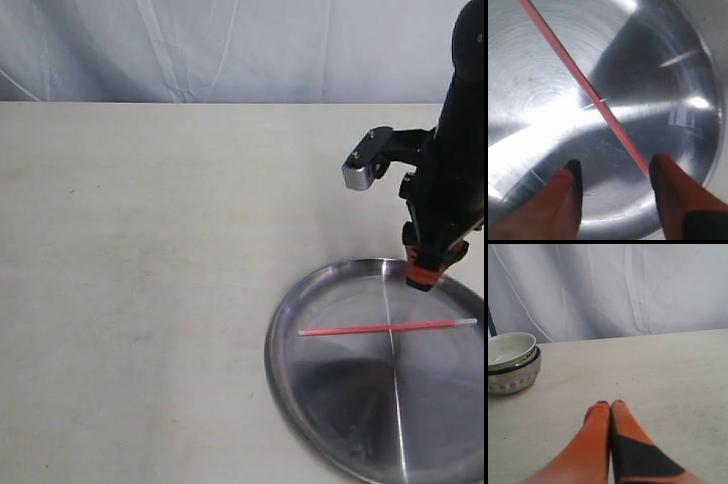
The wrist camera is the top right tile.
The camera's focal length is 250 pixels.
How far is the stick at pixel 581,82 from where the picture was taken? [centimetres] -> Around 19.1 cm.
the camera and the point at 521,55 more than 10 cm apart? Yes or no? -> Yes.
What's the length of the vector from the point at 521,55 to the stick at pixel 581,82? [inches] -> Close to 2.0 in.
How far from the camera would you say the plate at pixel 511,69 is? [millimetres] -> 196 mm, roughly.
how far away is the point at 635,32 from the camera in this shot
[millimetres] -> Estimated at 169 mm.
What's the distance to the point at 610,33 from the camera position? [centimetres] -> The depth is 17.3 cm.
